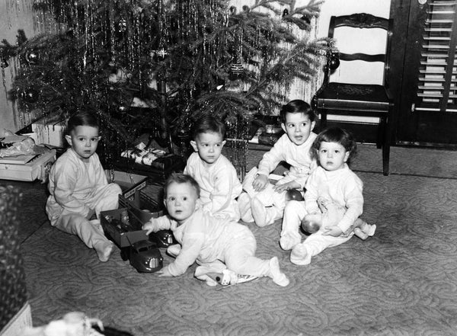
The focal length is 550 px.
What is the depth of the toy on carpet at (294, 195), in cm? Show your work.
Endpoints: (286, 196), (303, 196)
True size ≈ 9.9 cm
Size in the image = 303 - 286 = 17 px
Depth = focal length × true size / size in the image = 550 × 9.9 / 17 = 320.3 cm
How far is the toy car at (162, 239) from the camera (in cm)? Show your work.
Endpoints: (149, 239), (174, 239)
True size ≈ 13.5 cm
Size in the image = 174 - 149 = 25 px
Depth = focal length × true size / size in the image = 550 × 13.5 / 25 = 297.0 cm
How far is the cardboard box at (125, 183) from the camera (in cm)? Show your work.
Endpoints: (104, 170), (147, 178)
True size ≈ 28.9 cm
Size in the image = √((147 - 104)² + (178 - 170)²) = 44 px
Depth = focal length × true size / size in the image = 550 × 28.9 / 44 = 361.2 cm
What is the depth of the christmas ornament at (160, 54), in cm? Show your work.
Endpoints: (151, 54), (168, 54)
True size ≈ 11.5 cm
Size in the image = 168 - 151 = 17 px
Depth = focal length × true size / size in the image = 550 × 11.5 / 17 = 372.1 cm
